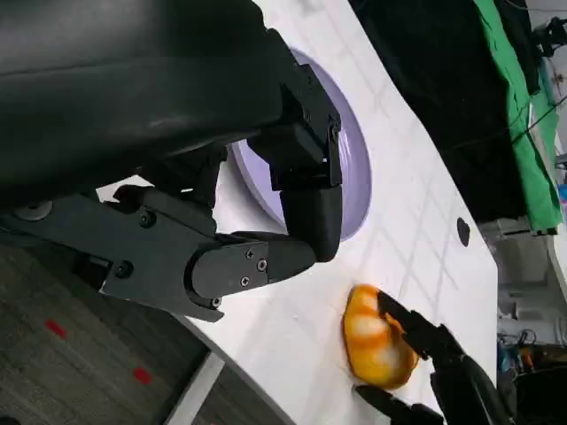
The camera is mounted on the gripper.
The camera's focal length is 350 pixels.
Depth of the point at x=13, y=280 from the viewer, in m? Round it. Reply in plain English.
The camera is separated from the point at x=13, y=280 by 0.73 metres.
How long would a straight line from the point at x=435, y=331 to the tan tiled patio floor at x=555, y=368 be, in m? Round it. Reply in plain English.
I don't see the tan tiled patio floor anywhere in the frame.
